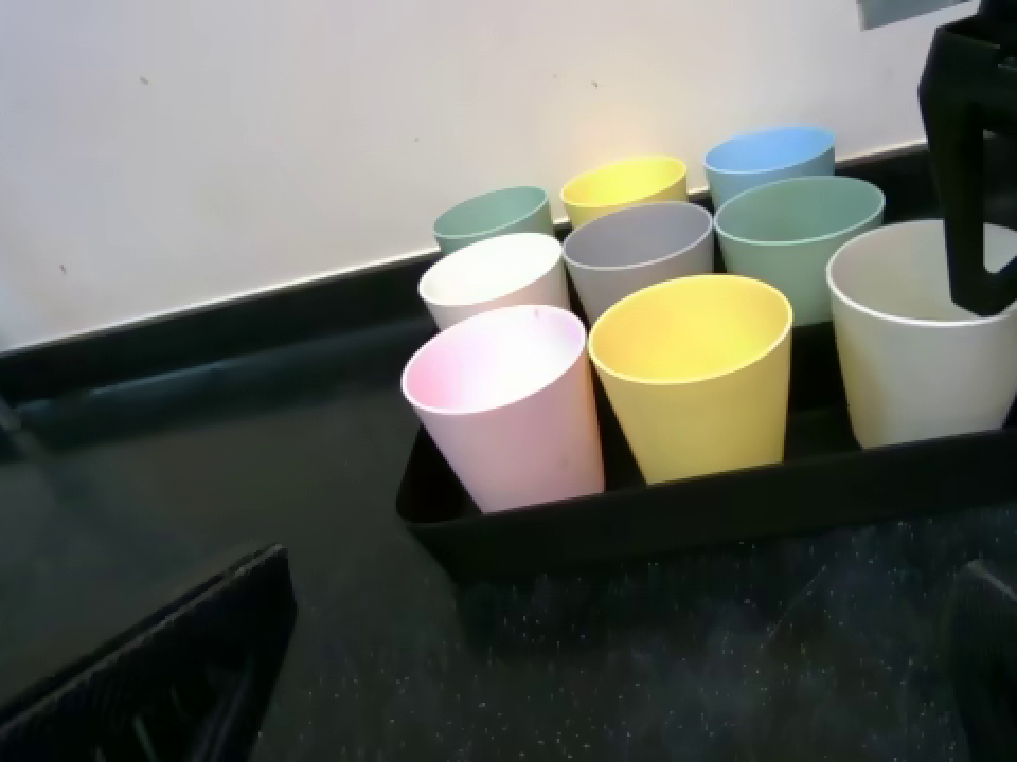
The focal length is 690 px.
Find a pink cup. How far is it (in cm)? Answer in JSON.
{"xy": [507, 403], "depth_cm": 24.2}
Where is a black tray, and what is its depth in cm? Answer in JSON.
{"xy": [725, 509], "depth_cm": 26.0}
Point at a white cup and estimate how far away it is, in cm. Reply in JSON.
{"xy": [935, 335], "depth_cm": 23.4}
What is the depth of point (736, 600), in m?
0.26
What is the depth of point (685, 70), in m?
0.44
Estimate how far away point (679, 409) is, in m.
0.24
